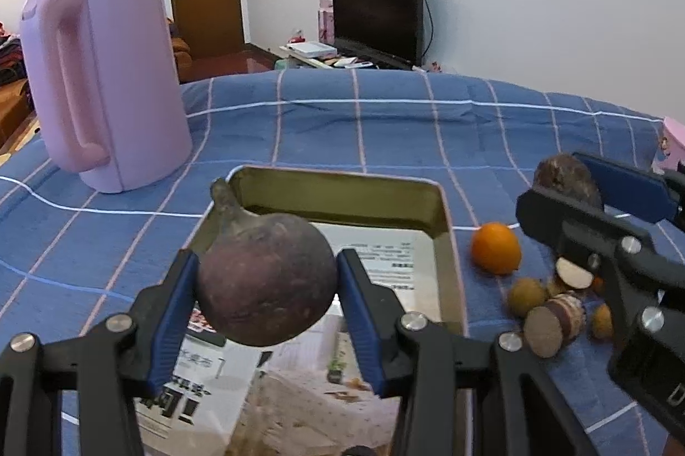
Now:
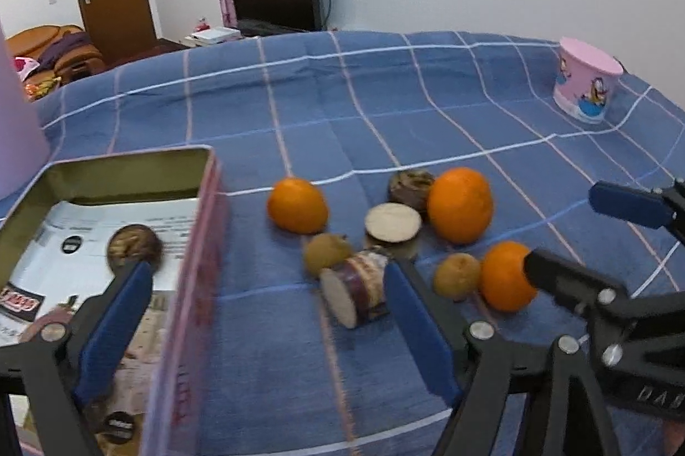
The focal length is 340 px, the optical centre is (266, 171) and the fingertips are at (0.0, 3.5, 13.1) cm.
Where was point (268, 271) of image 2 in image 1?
[476, 307]
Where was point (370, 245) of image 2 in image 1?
[563, 289]
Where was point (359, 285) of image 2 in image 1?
[567, 321]
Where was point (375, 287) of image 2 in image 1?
[574, 323]
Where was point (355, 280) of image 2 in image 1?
[564, 317]
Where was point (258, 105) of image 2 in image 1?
[425, 140]
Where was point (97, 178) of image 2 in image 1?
[287, 191]
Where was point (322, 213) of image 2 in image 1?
[518, 256]
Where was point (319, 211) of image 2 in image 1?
[516, 255]
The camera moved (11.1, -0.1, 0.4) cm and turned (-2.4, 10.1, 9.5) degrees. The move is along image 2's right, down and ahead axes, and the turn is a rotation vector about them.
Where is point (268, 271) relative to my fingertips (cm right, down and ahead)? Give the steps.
In image 1: (476, 307)
Lens distortion: too large to triangulate
Depth by eye ≈ 19.2 cm
Right of the camera ≈ 0.1 cm
Down from the camera ≈ 5.9 cm
Offset = (right, down, depth) - fingertips = (0.1, 5.9, 19.2) - (0.0, 3.5, 13.1) = (0.1, 2.4, 6.1) cm
Between the fingers? no
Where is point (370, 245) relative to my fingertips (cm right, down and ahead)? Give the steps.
In image 1: (563, 289)
Lens distortion: too large to triangulate
Depth by eye ≈ 17.4 cm
Right of the camera ≈ 5.6 cm
Down from the camera ≈ 4.0 cm
Offset = (right, down, depth) - fingertips = (5.6, 4.0, 17.4) - (0.0, 3.5, 13.1) = (5.6, 0.5, 4.3) cm
Between the fingers? no
